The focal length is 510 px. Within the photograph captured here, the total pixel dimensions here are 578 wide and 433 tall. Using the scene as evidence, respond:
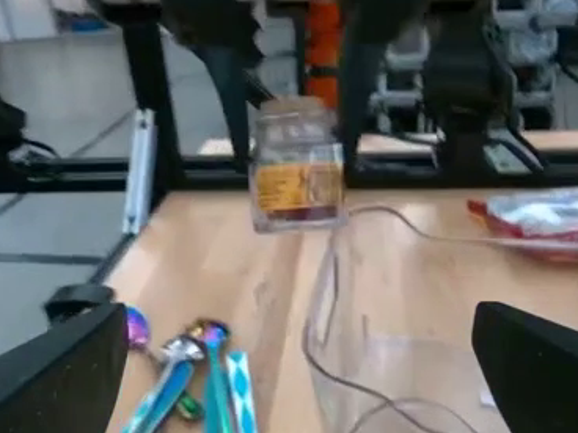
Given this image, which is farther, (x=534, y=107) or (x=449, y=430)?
(x=534, y=107)

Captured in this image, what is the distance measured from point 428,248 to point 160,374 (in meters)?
0.273

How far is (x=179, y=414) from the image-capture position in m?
0.323

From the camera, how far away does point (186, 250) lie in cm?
51.4

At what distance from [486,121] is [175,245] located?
0.362m

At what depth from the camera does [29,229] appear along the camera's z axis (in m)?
2.318

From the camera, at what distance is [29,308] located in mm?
1766

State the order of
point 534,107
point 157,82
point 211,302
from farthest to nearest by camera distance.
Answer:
1. point 534,107
2. point 157,82
3. point 211,302

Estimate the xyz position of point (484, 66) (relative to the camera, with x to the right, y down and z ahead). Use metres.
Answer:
(0.195, -0.150, 0.528)

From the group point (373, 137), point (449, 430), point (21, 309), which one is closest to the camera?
point (449, 430)

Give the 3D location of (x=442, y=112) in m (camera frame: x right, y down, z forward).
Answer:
(0.167, -0.115, 0.575)

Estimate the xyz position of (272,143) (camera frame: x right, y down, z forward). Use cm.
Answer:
(-0.7, -3.0, 21.2)

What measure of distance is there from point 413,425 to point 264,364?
0.362 ft

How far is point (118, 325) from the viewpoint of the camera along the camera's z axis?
3.87 inches

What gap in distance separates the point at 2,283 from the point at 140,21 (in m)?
2.013

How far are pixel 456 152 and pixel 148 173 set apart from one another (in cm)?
35.2

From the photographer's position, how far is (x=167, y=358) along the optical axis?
0.362 meters

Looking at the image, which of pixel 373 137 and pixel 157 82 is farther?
pixel 373 137

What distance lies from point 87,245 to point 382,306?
1.989 metres

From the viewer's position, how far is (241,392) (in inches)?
12.96

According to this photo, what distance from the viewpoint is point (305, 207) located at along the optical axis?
209 mm

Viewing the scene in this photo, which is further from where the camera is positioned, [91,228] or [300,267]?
[91,228]

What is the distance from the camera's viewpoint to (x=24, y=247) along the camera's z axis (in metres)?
2.166
